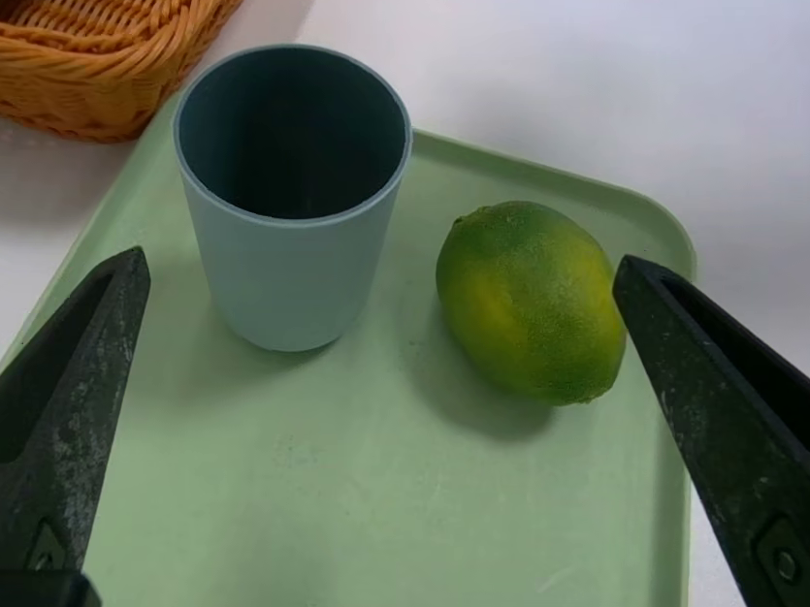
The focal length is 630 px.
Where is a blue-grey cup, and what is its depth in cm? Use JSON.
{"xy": [292, 123], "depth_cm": 22.5}
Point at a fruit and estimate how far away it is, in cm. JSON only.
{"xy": [525, 271], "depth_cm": 22.3}
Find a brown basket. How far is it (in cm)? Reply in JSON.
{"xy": [64, 53], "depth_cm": 23.1}
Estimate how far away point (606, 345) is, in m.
0.220
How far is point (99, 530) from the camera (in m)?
0.228
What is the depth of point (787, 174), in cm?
33.6
